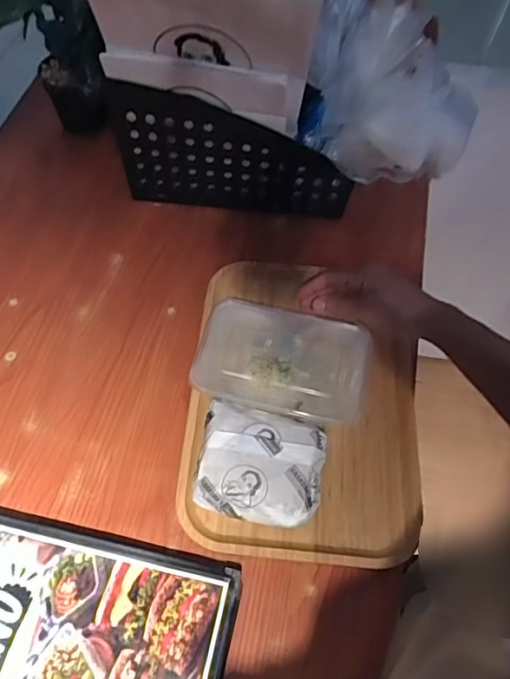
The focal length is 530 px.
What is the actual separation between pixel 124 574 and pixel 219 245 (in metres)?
0.44

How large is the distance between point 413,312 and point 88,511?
37.2cm

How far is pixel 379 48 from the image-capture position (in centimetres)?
65.3

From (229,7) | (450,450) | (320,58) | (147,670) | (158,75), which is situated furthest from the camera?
(450,450)

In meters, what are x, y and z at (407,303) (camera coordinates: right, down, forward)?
(0.145, -0.033, 0.520)

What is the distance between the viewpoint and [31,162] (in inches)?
29.58

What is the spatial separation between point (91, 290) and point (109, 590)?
1.236ft

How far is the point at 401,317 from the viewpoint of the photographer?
524 millimetres

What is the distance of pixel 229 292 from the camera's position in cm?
66.6

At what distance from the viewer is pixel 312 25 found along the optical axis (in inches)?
22.87

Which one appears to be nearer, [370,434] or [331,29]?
[370,434]

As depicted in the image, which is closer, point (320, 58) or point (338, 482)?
point (338, 482)

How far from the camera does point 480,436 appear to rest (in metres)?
1.69

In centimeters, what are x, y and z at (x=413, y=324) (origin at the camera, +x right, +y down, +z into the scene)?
(15.4, -1.2, 52.7)

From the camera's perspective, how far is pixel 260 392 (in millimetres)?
519

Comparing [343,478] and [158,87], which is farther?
[158,87]

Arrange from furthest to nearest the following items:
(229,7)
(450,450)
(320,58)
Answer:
(450,450), (320,58), (229,7)

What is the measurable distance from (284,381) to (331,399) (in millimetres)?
49

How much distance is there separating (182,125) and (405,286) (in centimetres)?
33.0

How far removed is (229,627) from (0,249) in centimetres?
54.0

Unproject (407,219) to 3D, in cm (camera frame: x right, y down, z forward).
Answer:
(21.3, -16.4, 77.8)

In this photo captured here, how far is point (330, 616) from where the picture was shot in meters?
0.45

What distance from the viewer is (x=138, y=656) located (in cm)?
41.5
